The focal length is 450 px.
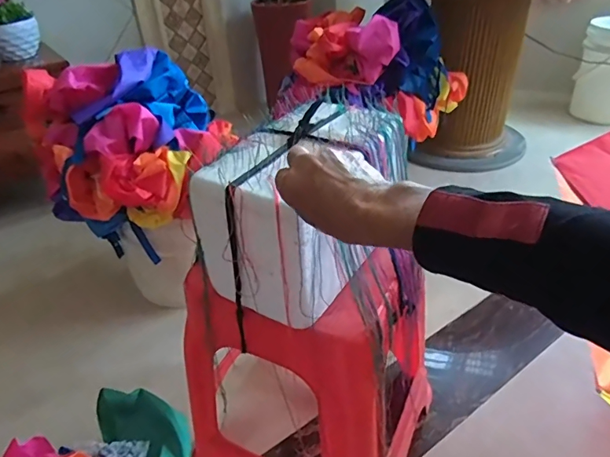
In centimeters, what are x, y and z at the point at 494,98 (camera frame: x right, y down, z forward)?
(71.3, -49.0, 170.5)

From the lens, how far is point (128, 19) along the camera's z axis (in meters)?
1.75

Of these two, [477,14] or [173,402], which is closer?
[173,402]

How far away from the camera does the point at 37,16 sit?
1.55m

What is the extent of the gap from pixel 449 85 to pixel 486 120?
49.5 centimetres

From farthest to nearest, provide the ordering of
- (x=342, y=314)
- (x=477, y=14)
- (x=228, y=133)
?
(x=477, y=14) > (x=228, y=133) > (x=342, y=314)

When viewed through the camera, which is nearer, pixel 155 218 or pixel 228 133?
pixel 155 218

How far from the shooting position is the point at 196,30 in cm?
196.6

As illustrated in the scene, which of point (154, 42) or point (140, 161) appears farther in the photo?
point (154, 42)

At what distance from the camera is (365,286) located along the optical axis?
55.3cm

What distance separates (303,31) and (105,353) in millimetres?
1011

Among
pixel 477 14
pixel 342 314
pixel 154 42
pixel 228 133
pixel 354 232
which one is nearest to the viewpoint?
pixel 354 232

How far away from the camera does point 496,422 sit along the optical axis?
35.63 inches

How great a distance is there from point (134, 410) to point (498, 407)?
28.97 inches

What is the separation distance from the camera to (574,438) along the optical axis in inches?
33.61

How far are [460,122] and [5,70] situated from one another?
1.53 metres

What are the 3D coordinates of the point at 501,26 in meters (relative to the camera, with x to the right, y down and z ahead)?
(0.672, -0.691, 1.544)

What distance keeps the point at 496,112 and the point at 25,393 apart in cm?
173.1

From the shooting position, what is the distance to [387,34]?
45.83 inches

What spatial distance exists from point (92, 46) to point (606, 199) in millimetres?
1752

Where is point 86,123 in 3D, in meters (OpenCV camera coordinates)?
(-0.444, -0.213, 0.918)

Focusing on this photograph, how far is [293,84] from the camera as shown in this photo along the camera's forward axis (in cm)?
136.4

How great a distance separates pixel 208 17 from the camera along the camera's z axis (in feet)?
6.48
